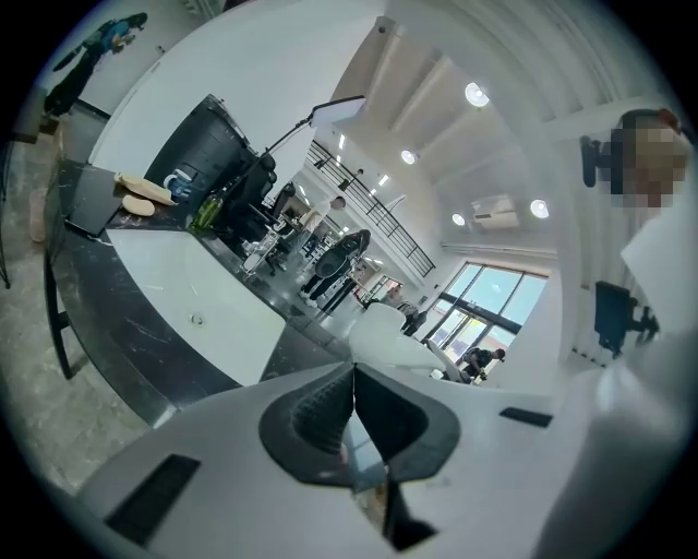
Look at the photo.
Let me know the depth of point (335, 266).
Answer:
2.19 metres.
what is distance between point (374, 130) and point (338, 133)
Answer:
1.27 metres.
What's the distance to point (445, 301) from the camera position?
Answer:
5.71 metres.
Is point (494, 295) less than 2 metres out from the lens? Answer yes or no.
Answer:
No.
